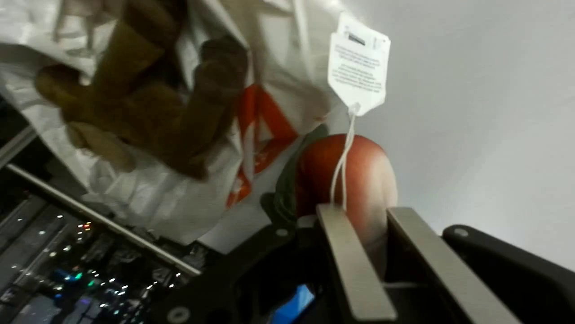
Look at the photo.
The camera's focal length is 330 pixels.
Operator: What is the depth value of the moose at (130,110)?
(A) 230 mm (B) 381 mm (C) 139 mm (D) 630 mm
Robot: A
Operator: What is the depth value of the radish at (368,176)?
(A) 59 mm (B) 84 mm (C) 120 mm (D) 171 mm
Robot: C
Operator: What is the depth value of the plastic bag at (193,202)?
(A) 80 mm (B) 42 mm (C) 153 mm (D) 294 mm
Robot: D
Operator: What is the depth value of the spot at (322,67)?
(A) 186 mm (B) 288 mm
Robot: A
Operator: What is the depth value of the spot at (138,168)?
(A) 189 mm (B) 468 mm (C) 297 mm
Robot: C
